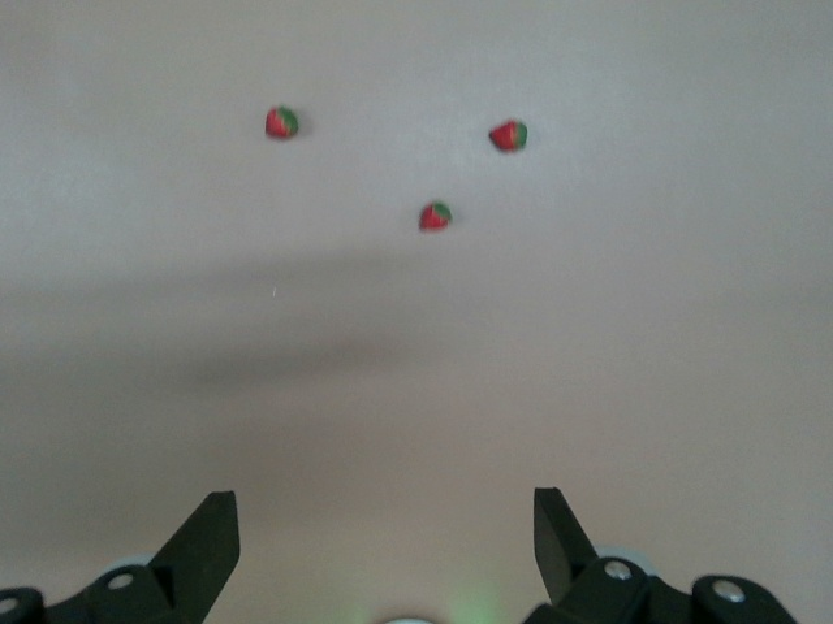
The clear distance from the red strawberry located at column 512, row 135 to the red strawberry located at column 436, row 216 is 8.5cm.
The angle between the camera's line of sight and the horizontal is 77 deg.
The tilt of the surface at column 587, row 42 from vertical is 90 deg.
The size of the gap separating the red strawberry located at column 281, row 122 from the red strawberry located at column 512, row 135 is 20.9cm.
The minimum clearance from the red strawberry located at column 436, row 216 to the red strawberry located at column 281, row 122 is 16.0cm.
